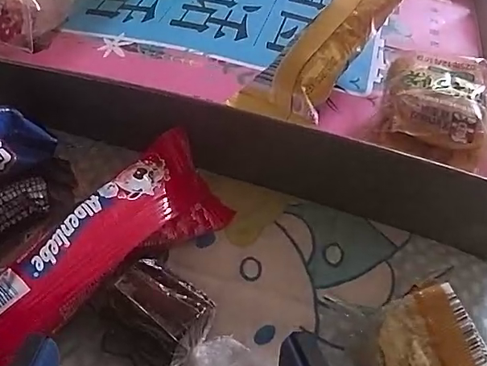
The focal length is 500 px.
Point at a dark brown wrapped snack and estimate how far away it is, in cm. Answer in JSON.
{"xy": [158, 309], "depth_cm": 13.9}
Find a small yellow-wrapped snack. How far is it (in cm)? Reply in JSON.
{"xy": [429, 353], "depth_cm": 12.2}
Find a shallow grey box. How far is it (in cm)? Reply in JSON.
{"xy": [202, 135], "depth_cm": 17.5}
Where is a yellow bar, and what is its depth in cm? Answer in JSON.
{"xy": [331, 39], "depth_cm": 18.1}
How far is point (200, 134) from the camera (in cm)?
17.4
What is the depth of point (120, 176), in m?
0.16
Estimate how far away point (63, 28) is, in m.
0.24
